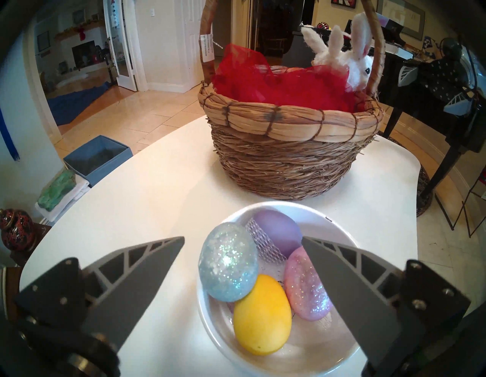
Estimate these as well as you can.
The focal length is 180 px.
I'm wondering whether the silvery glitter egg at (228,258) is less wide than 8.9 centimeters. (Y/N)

Y.

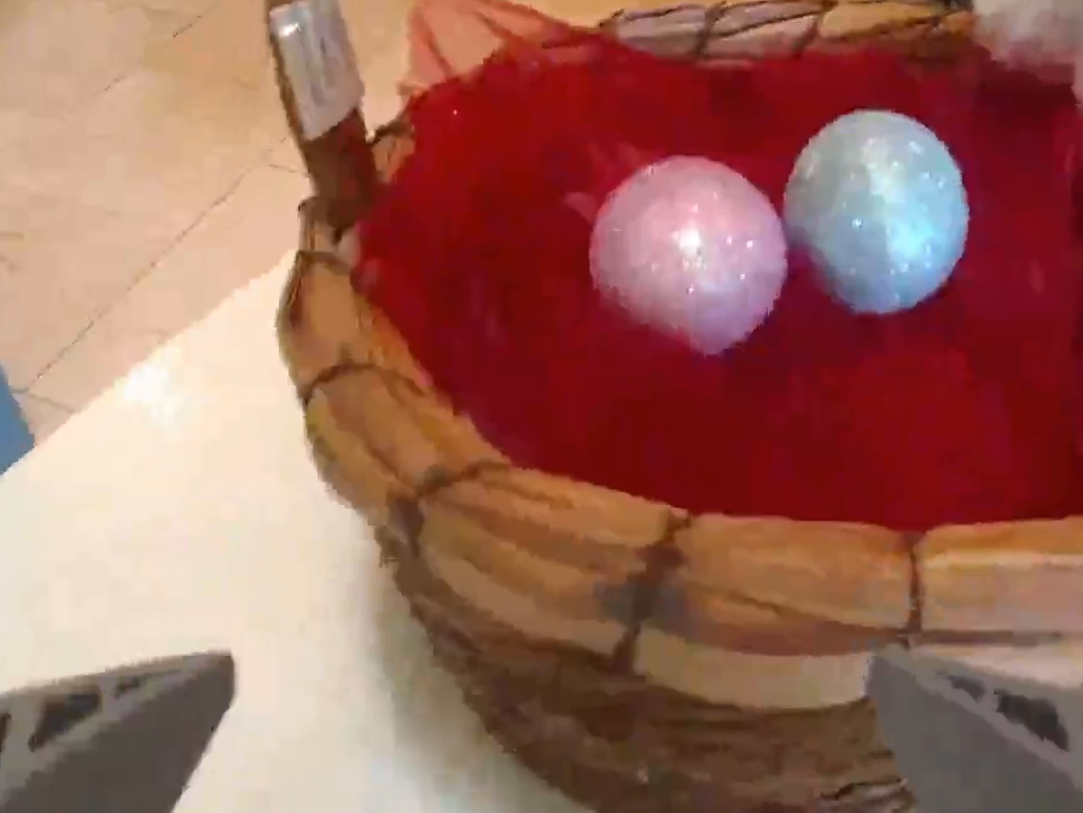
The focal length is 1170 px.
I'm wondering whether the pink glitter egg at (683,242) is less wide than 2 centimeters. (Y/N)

N.

